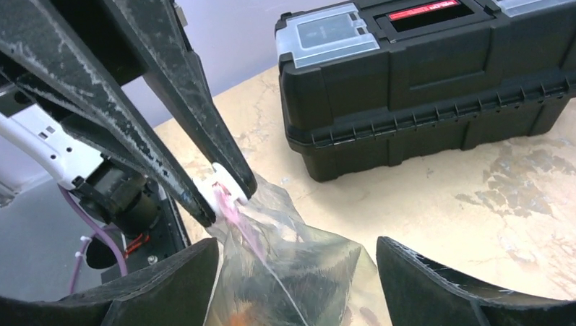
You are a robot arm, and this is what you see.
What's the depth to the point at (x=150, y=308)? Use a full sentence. The estimated depth of the point at (x=150, y=308) from the camera is 0.080 meters.
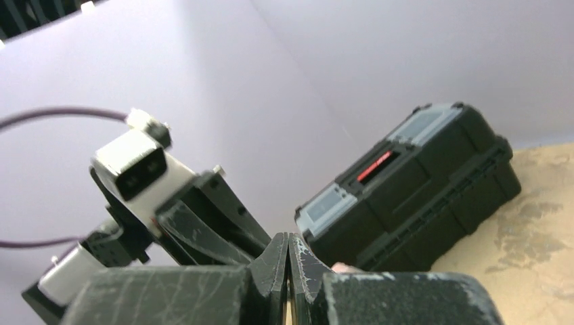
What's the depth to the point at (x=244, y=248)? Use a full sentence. The estimated depth of the point at (x=244, y=248) from the camera is 0.240 meters.
